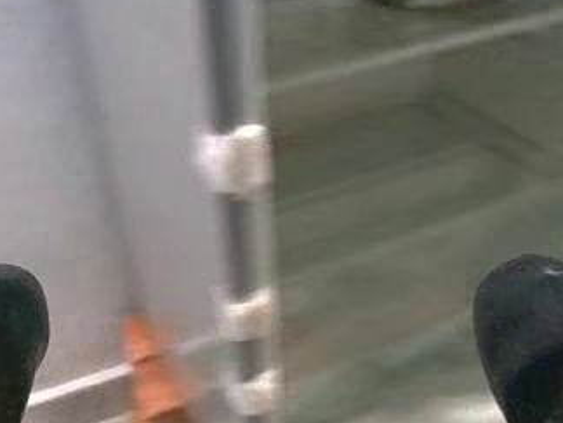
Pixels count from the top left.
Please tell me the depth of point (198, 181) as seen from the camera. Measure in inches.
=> around 18.1 inches
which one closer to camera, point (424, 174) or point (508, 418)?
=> point (508, 418)
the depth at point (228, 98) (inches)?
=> around 16.0 inches
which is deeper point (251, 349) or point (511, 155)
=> point (511, 155)
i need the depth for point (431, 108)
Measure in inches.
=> around 36.4 inches
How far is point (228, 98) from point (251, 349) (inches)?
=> around 8.0 inches
